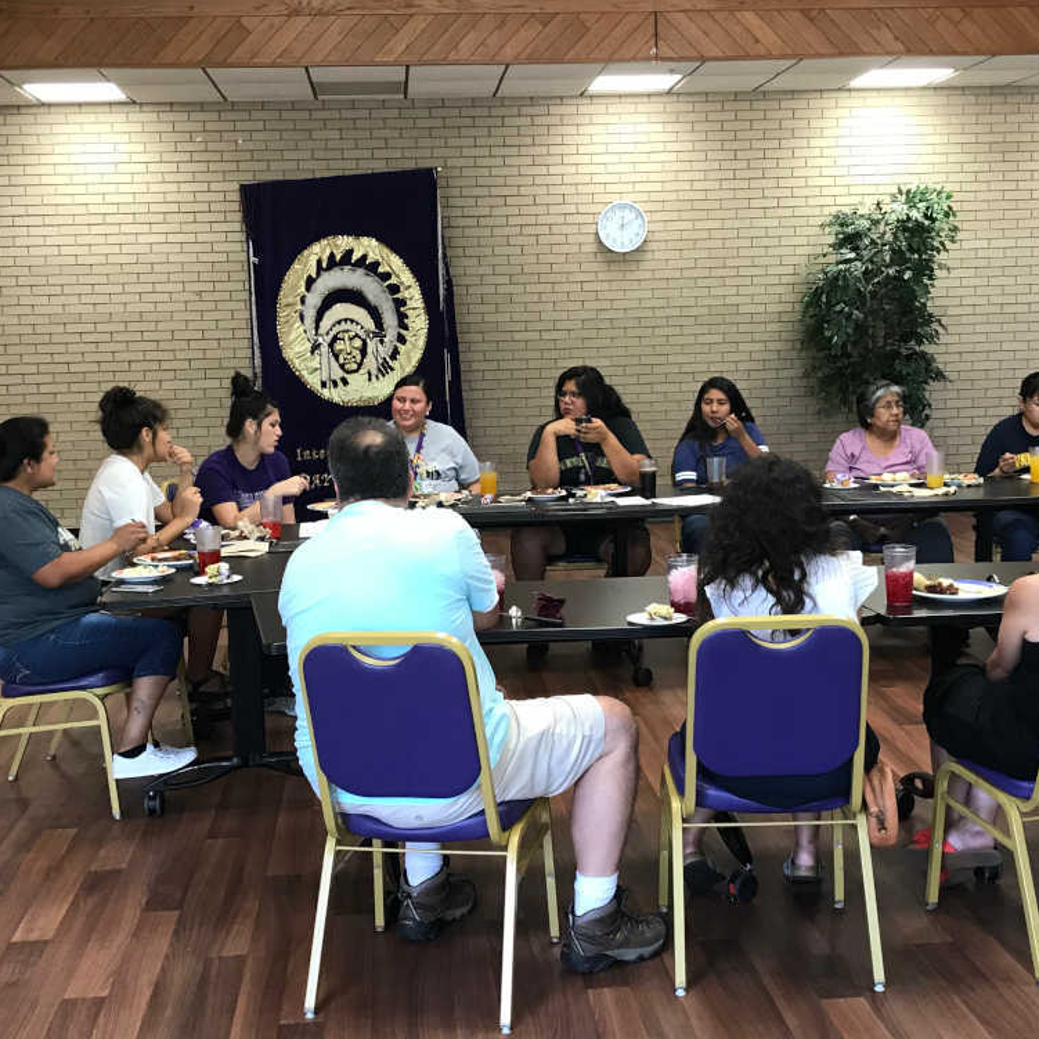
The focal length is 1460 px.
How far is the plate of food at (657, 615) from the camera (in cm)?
412.5
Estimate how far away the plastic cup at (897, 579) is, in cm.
420.3
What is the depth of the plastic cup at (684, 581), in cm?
418.4
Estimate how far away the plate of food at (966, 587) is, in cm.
434.0
